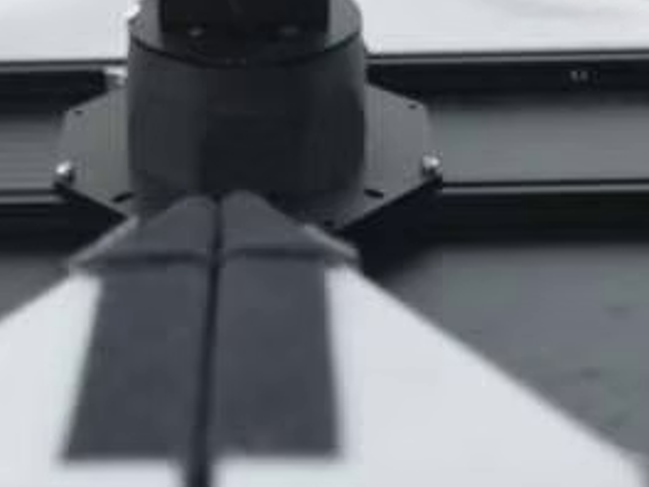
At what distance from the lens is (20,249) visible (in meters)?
0.797

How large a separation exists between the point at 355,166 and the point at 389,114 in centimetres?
7.0

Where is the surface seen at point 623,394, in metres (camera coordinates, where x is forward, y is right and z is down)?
(0.693, 0.129, 0.066)

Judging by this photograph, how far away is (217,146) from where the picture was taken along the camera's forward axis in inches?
30.30

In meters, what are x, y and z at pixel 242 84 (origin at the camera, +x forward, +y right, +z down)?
(0.756, -0.040, -0.077)

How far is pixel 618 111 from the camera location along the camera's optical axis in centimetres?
93.5

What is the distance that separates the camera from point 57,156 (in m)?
0.817

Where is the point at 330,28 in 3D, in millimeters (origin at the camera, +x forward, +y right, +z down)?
(789, 3, -108)

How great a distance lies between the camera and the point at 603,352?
2.369 ft

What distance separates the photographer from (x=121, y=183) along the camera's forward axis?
0.795m

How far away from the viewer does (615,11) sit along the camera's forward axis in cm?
108.5

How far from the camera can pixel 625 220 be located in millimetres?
833

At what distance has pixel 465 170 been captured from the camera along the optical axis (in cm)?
86.2

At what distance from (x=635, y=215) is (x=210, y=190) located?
8.87 inches

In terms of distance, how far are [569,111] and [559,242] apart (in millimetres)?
145
